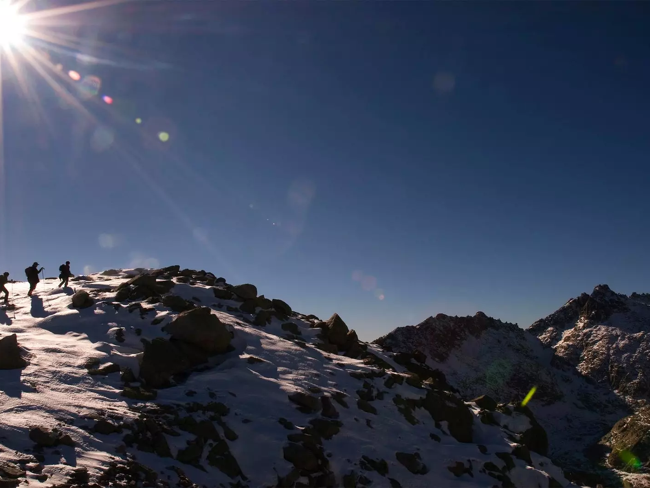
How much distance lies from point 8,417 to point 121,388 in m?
3.98

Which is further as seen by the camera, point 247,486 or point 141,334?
point 141,334

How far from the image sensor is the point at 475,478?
1556 centimetres

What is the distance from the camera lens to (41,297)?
81.8 feet

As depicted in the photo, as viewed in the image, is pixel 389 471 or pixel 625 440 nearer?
pixel 389 471

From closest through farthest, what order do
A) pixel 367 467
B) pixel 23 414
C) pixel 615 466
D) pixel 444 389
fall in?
pixel 23 414
pixel 367 467
pixel 444 389
pixel 615 466

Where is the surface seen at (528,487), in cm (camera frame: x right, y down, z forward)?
(823, 989, 1640)

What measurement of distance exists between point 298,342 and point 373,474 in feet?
30.7

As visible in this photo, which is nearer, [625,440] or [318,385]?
[318,385]

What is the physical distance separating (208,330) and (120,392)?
211 inches

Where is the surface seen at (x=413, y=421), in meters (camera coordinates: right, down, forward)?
(4.09, 8.23, 18.54)

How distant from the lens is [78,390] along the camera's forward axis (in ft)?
43.4

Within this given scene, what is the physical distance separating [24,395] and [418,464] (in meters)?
13.7

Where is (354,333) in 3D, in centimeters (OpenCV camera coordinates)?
(195, 605, 2697)

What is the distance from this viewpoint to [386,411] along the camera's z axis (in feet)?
60.7

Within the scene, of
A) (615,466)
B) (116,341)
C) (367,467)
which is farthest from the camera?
(615,466)

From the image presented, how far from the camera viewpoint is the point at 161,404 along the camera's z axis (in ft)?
45.5

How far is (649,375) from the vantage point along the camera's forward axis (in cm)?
8184

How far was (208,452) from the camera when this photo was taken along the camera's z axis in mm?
12573

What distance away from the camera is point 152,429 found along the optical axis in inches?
482

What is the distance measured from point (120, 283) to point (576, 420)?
78509 mm

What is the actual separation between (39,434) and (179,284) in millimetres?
17218

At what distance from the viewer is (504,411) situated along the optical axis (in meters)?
23.1
